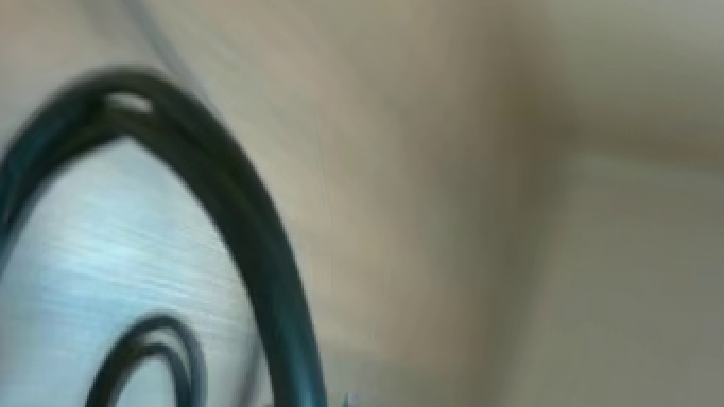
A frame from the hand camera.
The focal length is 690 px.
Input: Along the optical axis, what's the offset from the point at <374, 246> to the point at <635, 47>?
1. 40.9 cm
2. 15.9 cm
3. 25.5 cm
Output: 3.
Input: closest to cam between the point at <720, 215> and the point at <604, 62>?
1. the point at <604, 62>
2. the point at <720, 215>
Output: 1.
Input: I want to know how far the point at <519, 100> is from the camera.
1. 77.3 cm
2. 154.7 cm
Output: 1.
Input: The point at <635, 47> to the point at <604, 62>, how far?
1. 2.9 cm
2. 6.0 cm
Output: 2.
